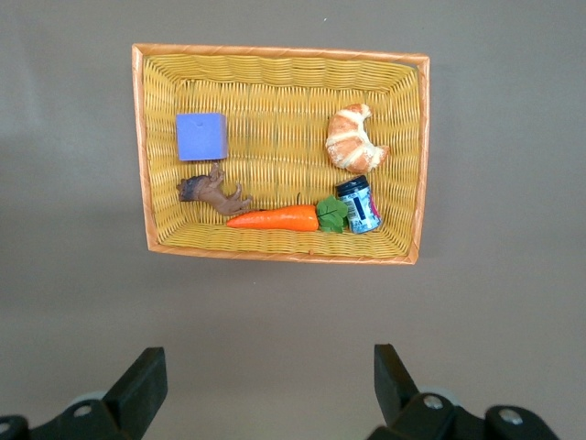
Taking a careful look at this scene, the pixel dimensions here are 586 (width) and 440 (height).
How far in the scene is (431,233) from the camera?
1.833 feet

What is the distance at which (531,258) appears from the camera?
0.562 m

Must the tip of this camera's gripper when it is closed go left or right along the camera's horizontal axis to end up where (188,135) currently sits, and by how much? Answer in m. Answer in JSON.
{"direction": "left", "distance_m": 0.135}

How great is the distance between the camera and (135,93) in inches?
18.29

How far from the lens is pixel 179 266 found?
0.574m

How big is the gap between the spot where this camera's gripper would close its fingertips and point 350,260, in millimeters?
361

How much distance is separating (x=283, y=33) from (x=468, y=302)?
20.05 inches

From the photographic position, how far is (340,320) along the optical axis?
58.3 centimetres

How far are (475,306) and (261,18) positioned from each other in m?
0.559

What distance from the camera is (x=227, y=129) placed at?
1.763 ft

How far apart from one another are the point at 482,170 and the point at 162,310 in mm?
558

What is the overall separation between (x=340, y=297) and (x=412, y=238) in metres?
0.153

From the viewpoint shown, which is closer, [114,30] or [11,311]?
[114,30]

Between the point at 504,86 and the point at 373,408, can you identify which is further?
the point at 373,408

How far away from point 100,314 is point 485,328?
643mm

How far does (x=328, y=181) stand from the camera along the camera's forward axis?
547 mm

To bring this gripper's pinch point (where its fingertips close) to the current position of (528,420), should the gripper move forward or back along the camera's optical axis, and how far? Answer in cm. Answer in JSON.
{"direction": "back", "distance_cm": 7.1}

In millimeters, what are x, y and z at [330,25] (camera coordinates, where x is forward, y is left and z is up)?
(513, -52, 286)

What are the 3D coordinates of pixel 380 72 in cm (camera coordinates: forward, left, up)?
(48.1, -11.6, 20.2)

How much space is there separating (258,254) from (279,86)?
0.250m

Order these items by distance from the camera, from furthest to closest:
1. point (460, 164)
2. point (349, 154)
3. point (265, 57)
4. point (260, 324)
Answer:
point (260, 324) > point (460, 164) > point (349, 154) > point (265, 57)

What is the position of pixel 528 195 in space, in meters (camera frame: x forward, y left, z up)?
(0.546, -0.363, 0.040)

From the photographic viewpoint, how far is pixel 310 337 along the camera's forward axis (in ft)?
1.929

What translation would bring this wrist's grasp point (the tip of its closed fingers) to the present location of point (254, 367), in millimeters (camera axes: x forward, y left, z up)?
(433, 59, -186)

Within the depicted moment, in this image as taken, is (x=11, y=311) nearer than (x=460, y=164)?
No

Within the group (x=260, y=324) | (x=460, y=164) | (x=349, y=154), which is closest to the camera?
(x=349, y=154)

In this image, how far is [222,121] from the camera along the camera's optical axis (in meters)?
0.492
